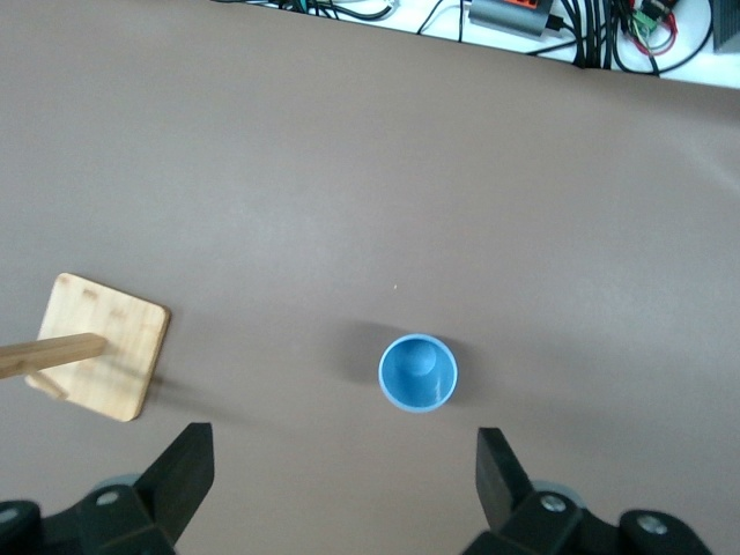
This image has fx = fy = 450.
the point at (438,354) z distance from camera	52.9 cm.
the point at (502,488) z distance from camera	11.8 cm.
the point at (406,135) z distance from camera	56.0 cm.
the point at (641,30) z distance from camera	53.7 cm.
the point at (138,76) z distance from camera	59.1 cm.
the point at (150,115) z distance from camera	58.9 cm.
